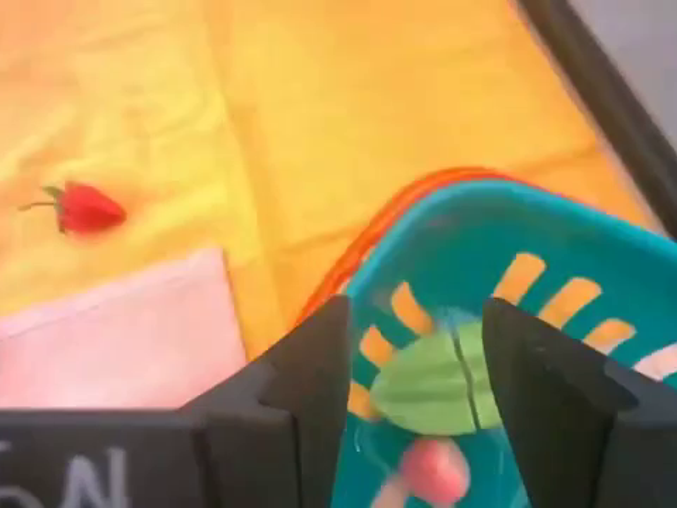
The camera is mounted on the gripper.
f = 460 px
If you packed items into a bag while scanning the picture left to right, would the small round red toy cherry @ [433, 463] go in after the strawberry @ [89, 212]?
Answer: yes
Which direction, left or right, would the strawberry @ [89, 212] need to go to end up on the other side of the small round red toy cherry @ [433, 463] as seen by the camera?
Answer: right
